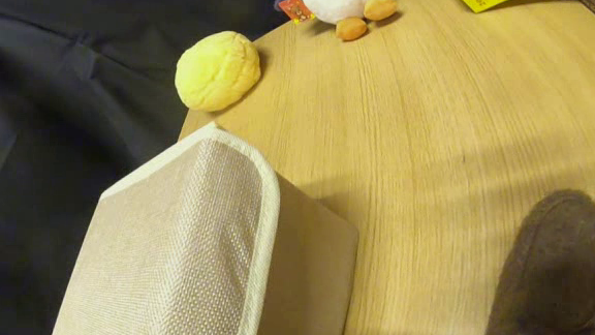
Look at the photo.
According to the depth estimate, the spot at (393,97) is 36.0 cm from the camera.
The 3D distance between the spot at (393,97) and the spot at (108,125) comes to 83.3 cm.
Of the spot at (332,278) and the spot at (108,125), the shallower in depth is the spot at (332,278).
